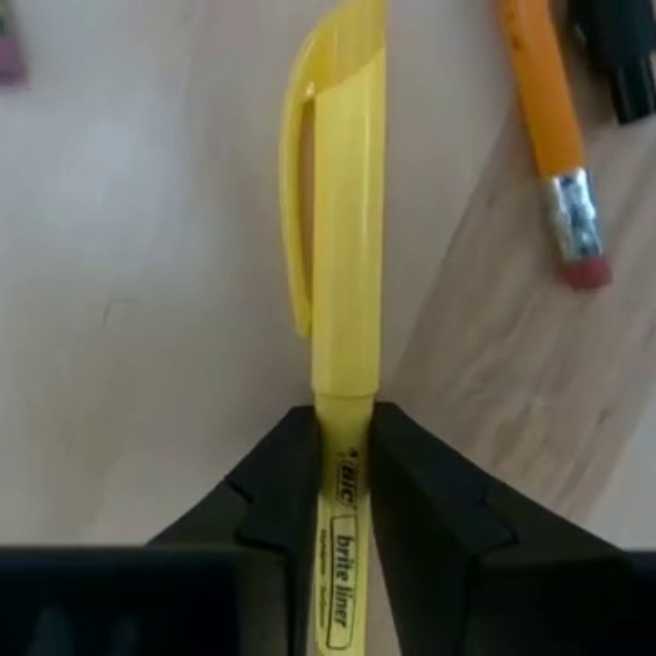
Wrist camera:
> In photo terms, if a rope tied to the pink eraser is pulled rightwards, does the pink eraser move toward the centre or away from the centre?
Away from the centre.
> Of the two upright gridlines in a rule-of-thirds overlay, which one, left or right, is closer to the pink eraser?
Right.
